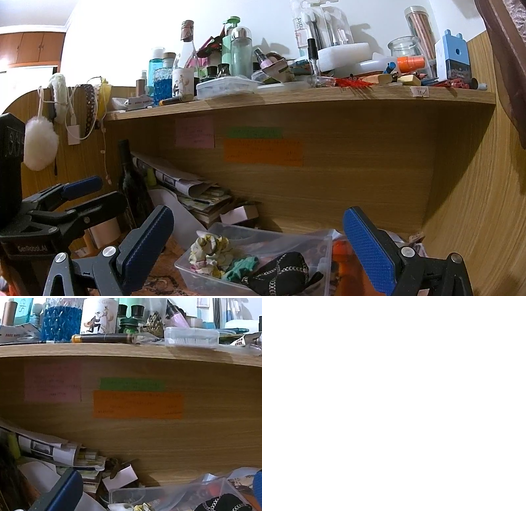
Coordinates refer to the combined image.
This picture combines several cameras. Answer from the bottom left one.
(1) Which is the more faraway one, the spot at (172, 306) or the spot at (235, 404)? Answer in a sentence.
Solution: Of the pair the spot at (172, 306) and the spot at (235, 404), the one farther out is the spot at (235, 404).
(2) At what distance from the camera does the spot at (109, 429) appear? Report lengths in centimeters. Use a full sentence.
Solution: The camera's distance to the spot at (109, 429) comes out to 46.9 centimetres.
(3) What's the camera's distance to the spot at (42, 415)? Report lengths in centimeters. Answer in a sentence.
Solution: The image puts the spot at (42, 415) at a depth of 45.6 centimetres.
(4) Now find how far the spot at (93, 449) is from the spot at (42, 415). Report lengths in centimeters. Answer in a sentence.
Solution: Measured point to point, the spot at (42, 415) and the spot at (93, 449) are 14.6 centimetres apart.
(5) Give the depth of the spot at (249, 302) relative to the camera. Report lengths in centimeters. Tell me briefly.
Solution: The depth at the spot at (249, 302) is 43.4 centimetres.
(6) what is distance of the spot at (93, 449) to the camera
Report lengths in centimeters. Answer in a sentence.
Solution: Along the camera's viewing axis, the spot at (93, 449) is 47.2 centimetres out.
